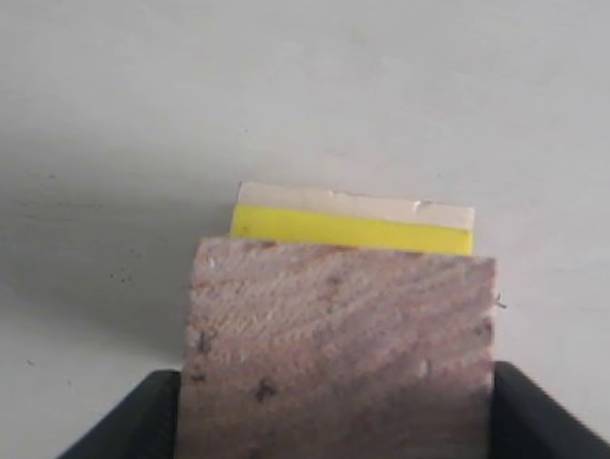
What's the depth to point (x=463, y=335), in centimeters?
10.1 cm
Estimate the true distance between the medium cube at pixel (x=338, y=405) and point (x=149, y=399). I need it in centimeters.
2.8 cm
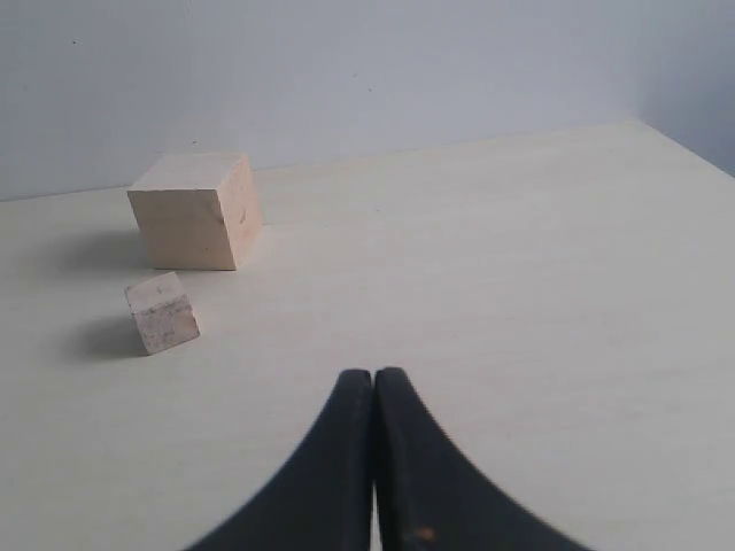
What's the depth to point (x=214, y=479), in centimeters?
31.6 cm
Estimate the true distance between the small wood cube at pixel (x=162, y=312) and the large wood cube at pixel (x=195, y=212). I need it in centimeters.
9.9 cm
